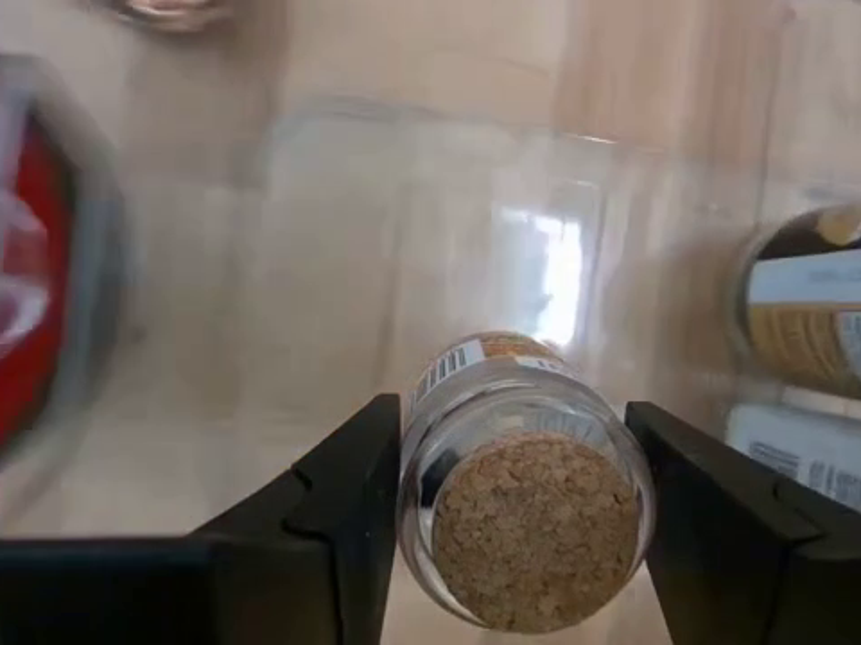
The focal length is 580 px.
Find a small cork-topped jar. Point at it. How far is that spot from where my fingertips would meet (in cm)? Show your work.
Where the fingertips would meet: at (519, 423), depth ≈ 10.9 cm
Small cork-topped jar: at (524, 486), depth ≈ 8.3 cm
Forward = object depth - fingertip depth = 8.3 - 10.9 = -2.6 cm
Right of the fingertips ≈ -0.2 cm
Down from the fingertips ≈ 0.4 cm
Distance = sqrt(forward^2 + right^2 + down^2) = sqrt((-2.6)^2 + (-0.2)^2 + 0.4^2) = 2.6 cm
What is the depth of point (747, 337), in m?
0.19
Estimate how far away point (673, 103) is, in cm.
19.9
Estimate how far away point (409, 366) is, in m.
0.19
